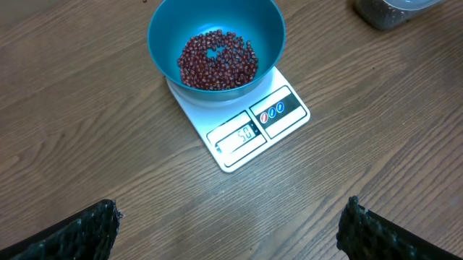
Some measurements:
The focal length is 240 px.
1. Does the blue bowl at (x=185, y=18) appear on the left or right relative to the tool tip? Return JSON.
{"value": "left"}
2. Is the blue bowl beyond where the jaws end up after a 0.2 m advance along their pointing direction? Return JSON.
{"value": true}
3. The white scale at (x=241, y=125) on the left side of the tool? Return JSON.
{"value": false}
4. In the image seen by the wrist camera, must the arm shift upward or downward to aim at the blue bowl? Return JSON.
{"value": "up"}
